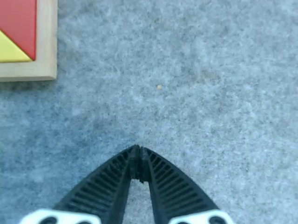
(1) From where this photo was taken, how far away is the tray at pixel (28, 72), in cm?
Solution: 12.7 centimetres
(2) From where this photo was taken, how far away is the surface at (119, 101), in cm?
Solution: 13.6 centimetres
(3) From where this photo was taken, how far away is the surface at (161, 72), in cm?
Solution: 14.0 centimetres
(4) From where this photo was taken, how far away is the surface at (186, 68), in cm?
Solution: 14.1 centimetres
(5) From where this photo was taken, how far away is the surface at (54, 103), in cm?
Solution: 13.5 centimetres
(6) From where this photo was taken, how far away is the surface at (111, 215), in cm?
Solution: 7.9 centimetres
